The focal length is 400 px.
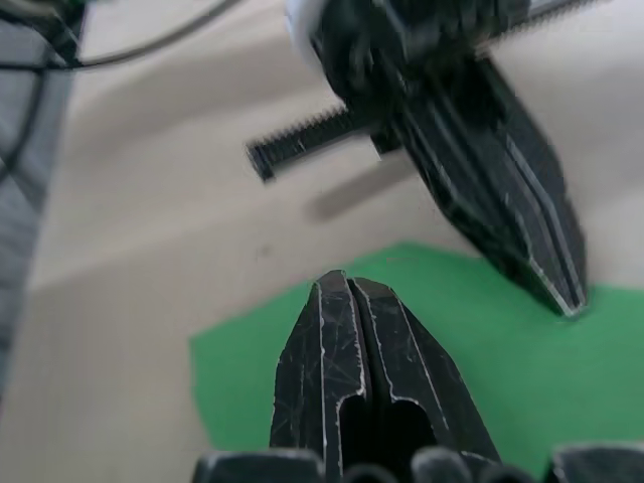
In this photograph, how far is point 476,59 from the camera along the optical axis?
112 millimetres

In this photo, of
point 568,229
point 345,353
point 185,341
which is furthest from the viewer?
point 185,341

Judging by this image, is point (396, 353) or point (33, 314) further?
point (33, 314)

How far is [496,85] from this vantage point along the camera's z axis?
0.111m

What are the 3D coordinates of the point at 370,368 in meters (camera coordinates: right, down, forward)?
(0.008, 0.021, 0.065)

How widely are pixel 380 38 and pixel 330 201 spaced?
6.8 cm

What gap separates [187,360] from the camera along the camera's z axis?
13.3 cm

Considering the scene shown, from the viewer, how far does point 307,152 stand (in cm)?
12.5

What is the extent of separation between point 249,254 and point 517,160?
0.320 feet

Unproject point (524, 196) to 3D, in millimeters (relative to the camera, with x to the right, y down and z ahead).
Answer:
(53, -11, 102)

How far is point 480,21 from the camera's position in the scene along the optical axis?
0.314ft

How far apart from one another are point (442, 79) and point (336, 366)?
8.8 centimetres

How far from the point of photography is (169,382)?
0.427ft

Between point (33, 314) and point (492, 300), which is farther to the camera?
point (33, 314)

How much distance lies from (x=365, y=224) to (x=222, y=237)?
0.059m

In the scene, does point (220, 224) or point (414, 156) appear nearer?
point (414, 156)

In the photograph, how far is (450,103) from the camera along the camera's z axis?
0.113 meters

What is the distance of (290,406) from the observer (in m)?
0.060

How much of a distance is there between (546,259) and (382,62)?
69mm

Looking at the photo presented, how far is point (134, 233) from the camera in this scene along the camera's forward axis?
0.177 metres

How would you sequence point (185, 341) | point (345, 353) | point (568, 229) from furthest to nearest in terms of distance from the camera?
point (185, 341) → point (568, 229) → point (345, 353)

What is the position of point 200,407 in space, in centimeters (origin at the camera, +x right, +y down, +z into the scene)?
(-3.8, 5.3, 12.2)

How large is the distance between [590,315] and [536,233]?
30mm
